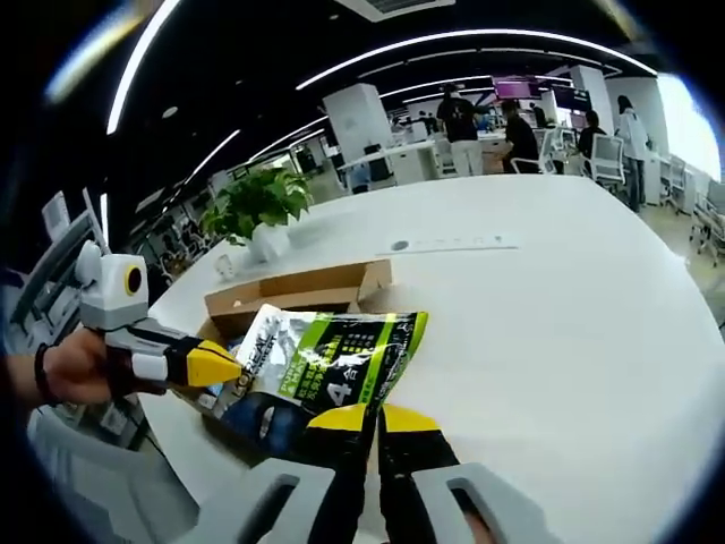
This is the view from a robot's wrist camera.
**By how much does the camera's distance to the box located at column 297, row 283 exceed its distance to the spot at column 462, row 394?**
231 millimetres

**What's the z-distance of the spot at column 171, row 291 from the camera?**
1051 millimetres

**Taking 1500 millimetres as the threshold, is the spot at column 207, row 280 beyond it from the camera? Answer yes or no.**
No

